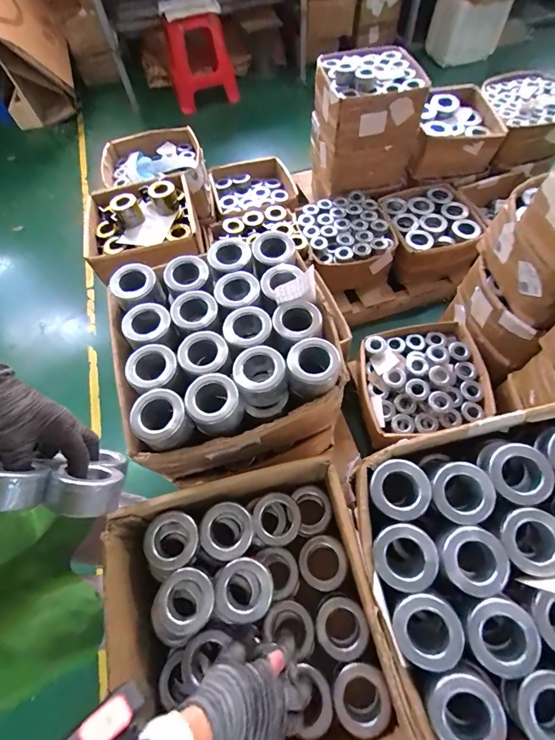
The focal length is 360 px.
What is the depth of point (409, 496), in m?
0.431
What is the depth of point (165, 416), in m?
0.447
